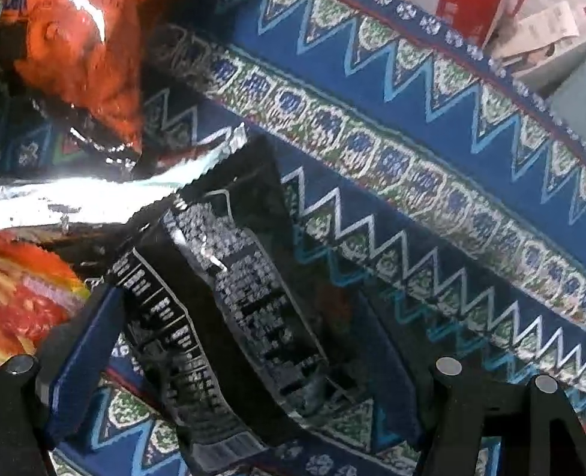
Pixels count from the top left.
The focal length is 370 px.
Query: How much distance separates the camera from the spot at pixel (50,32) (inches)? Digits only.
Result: 3.7
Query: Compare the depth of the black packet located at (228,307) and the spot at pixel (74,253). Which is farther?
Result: spot at pixel (74,253)
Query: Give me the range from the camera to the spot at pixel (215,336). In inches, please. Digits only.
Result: 4.2
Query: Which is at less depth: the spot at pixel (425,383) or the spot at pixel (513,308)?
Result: spot at pixel (425,383)
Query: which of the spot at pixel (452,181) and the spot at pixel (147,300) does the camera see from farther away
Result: spot at pixel (452,181)
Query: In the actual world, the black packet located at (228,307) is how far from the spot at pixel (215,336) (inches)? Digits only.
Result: 0.4
